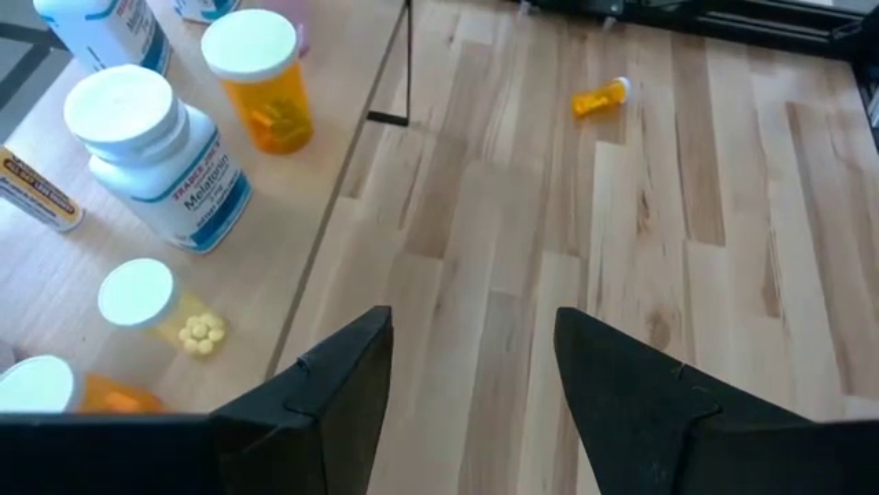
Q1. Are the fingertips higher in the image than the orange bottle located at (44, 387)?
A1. Yes.

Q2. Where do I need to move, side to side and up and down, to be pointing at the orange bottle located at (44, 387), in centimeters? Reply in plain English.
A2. 14.3 centimeters to the left and 3.8 centimeters down to line up with the orange bottle located at (44, 387).

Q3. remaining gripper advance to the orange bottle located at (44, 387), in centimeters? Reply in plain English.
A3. The orange bottle located at (44, 387) is 2.6 centimeters ahead.

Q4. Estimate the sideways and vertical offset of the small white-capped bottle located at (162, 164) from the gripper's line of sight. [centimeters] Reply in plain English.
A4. Just 12.7 centimeters to the left and 2.7 centimeters up.

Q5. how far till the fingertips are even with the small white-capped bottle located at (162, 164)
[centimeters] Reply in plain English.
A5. Approx. 8.8 centimeters.

